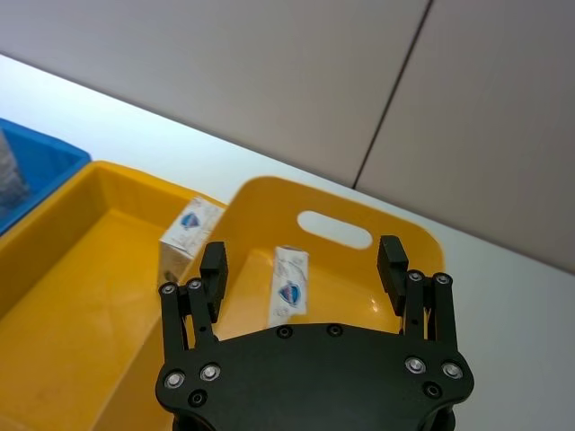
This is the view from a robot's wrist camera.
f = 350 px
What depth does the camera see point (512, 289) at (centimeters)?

About 45cm.

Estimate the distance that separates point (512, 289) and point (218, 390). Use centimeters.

About 46cm.

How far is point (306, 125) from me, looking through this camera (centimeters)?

About 52cm.

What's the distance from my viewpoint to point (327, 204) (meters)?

About 0.34m.

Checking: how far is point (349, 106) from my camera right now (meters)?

About 0.47m.

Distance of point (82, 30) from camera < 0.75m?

Yes.

